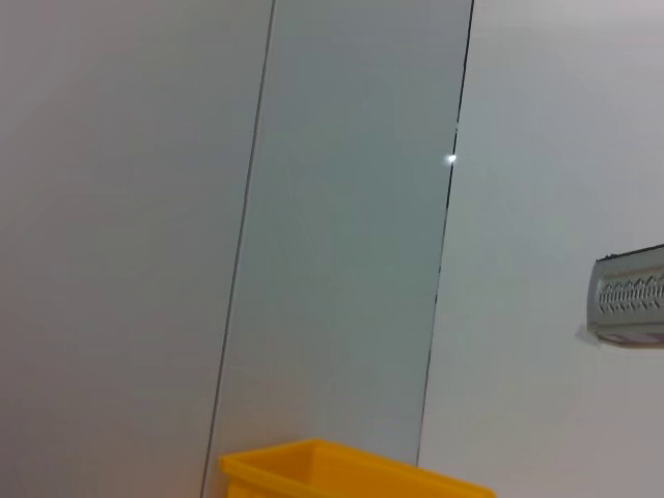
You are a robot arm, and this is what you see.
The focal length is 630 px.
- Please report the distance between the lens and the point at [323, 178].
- Approximately 635 millimeters
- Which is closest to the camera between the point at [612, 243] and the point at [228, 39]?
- The point at [228, 39]
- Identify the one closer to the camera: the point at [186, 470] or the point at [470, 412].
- The point at [186, 470]
